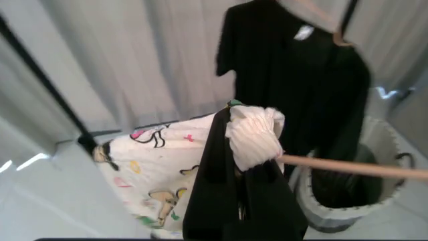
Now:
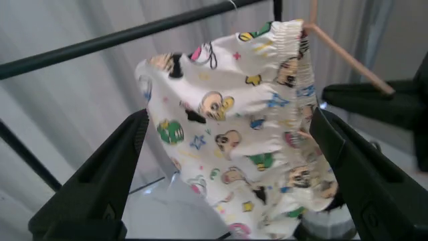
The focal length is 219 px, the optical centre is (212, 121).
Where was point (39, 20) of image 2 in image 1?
out of view
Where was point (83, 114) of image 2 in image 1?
[112, 40]
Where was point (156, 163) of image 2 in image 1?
[175, 105]
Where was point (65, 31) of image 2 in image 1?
out of view
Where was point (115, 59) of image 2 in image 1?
out of view
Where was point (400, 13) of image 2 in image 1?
out of view
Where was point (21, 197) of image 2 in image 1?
[48, 105]
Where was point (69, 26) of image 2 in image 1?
out of view
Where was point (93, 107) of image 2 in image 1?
[122, 34]
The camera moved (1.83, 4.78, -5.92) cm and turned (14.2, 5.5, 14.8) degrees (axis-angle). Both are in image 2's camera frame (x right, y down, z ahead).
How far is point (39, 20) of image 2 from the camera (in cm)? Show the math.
Match in image 1: out of view, so can't triangulate
Estimated depth: about 79.6 cm
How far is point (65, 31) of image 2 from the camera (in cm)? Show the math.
Match in image 1: out of view, so can't triangulate
Estimated depth: about 84.7 cm
